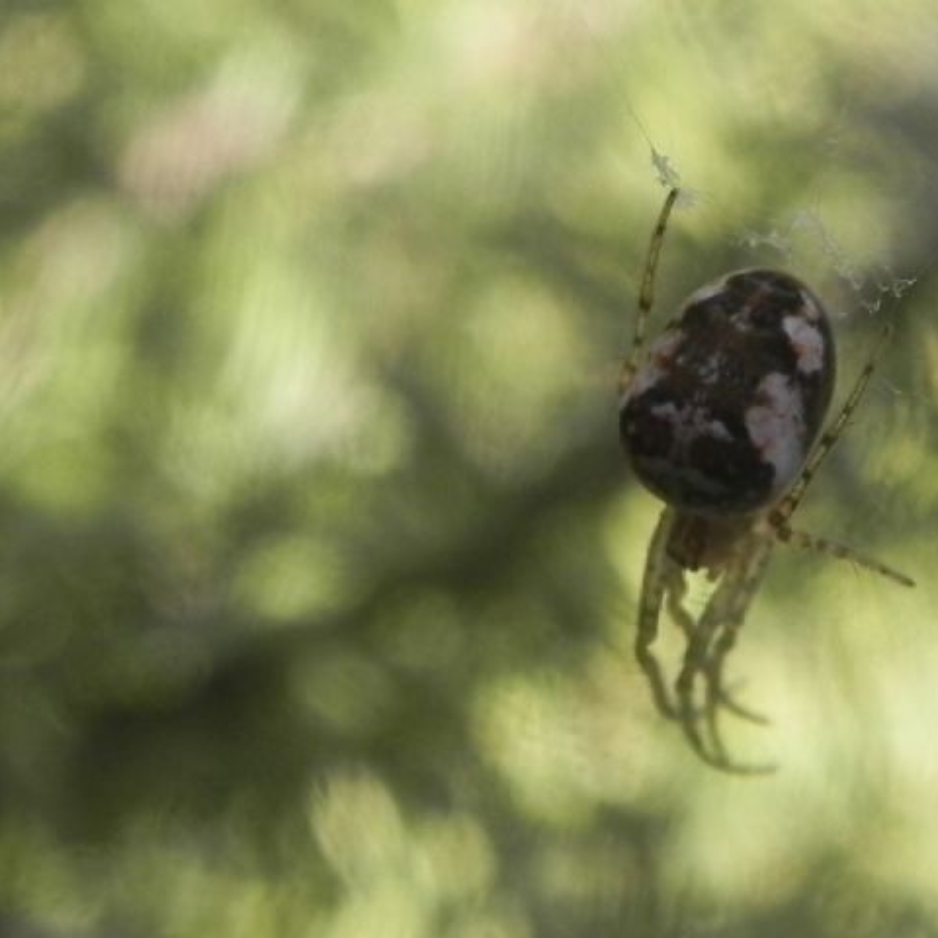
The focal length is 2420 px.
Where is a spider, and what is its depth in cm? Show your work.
Location: (729, 466)
Edges: (700, 753), (747, 272)
Span in pixels = sqrt((747 - 700)**2 + (753 - 272)**2) = 483 px
Real span ~ 1.1 cm
Depth = focal length * real span / span in pixels = 2420 * 1.1 / 483 = 5.5 cm
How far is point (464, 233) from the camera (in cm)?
5.6
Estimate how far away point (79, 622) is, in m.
0.055
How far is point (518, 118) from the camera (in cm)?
5.6
